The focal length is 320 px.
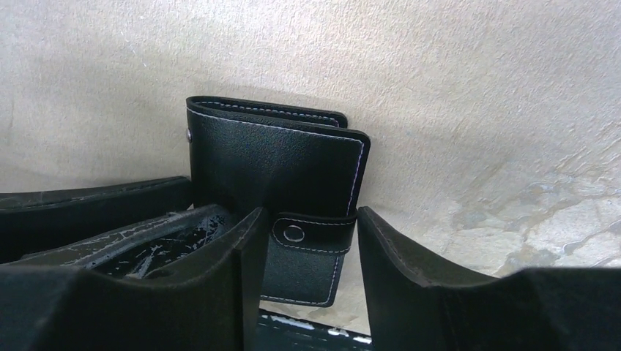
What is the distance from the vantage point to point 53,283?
0.03 meters

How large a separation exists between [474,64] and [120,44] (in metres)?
0.15

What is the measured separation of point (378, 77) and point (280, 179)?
60 mm

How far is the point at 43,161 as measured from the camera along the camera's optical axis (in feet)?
0.57

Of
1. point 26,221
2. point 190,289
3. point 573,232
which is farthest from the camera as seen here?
point 573,232

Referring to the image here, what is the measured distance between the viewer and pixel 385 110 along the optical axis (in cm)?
13.9

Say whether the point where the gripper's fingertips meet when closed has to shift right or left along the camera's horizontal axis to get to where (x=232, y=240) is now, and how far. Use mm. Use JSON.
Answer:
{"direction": "left", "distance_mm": 25}

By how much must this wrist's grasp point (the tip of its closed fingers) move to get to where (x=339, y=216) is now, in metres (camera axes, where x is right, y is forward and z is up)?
(0.012, -0.006, -0.001)

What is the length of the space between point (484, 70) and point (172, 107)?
0.14m

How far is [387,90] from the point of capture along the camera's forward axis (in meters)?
0.14

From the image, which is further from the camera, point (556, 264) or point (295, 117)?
point (556, 264)

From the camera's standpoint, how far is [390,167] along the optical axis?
15.1 cm

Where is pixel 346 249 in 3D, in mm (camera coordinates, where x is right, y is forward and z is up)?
(14, 150, -32)

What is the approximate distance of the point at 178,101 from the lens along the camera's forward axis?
0.15 metres

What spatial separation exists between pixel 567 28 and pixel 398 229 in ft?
0.36

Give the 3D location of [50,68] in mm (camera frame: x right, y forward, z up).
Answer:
(-124, 147, 53)

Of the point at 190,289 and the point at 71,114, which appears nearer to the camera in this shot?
the point at 190,289

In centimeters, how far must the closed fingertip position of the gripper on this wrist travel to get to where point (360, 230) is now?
2.5

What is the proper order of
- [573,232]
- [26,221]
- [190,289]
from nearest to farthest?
1. [190,289]
2. [26,221]
3. [573,232]

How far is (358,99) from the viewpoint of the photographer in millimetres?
138

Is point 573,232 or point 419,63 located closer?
point 419,63

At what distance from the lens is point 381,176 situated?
154mm

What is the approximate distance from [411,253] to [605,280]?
0.06 meters

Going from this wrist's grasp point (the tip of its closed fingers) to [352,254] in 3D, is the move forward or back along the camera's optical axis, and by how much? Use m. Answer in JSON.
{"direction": "forward", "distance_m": 0.029}

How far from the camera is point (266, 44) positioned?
13.2 cm

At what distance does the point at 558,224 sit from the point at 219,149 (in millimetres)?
165

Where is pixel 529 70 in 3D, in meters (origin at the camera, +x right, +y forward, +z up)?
(0.084, 0.125, 0.044)
